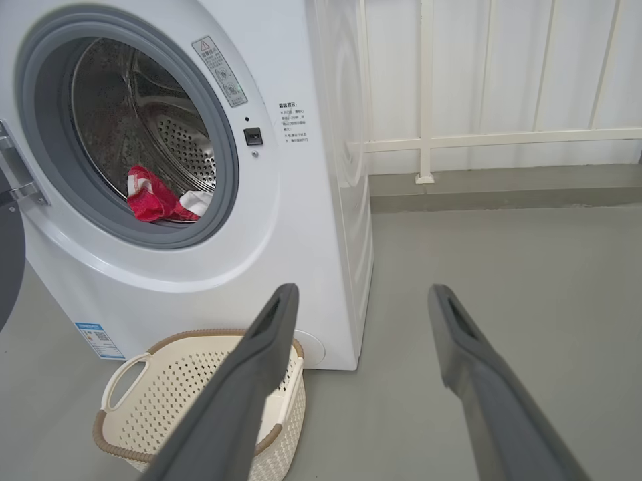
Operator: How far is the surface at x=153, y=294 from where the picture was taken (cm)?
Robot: It's roughly 60.5 cm from the lens.
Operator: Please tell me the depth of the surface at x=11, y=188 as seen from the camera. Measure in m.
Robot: 0.521 m, roughly.
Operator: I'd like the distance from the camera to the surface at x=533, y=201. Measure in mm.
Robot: 1076 mm, roughly.
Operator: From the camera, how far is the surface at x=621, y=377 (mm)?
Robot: Depth: 515 mm.
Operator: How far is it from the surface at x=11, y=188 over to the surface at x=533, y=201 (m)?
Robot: Somewhere around 1.331 m.
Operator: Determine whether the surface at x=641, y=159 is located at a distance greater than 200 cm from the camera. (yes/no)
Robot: no
